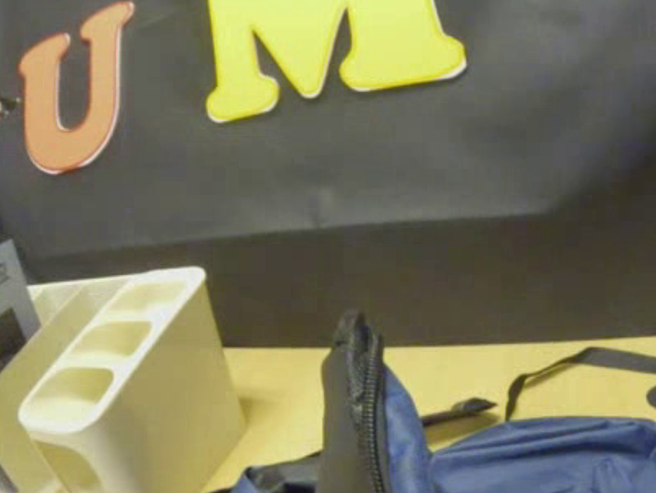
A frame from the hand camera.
The bookshelf near (144, 385) appears at a camera distance of 39.4 cm.
Looking through the camera, the point at (69, 110) is about 85.6 cm away.
The range from the camera to the black strap near (594, 359) is 54.7 cm.
The straight-line distance between the black strap near (594, 359) and the point at (126, 56) is 83.1 cm.
The point at (80, 307) has a depth from the camera of 55.2 cm.
The front-to-back separation from the point at (638, 384) back to the point at (112, 143) is 34.0 cm.
